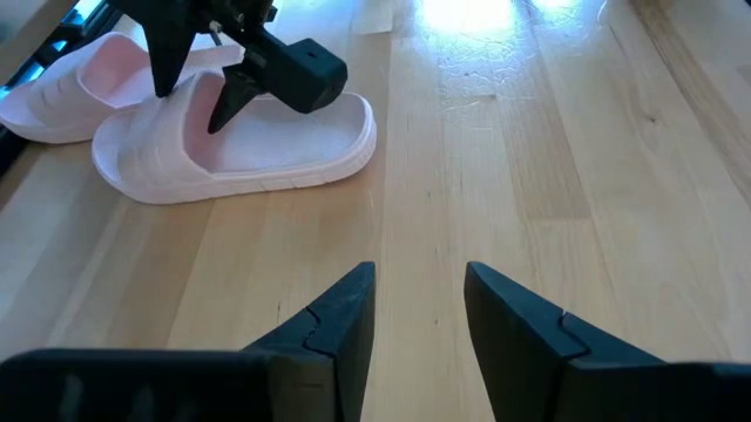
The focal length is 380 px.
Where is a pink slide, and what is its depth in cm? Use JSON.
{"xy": [279, 148], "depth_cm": 33.6}
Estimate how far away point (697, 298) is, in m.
0.219
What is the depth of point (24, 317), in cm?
28.0
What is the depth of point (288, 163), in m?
0.325
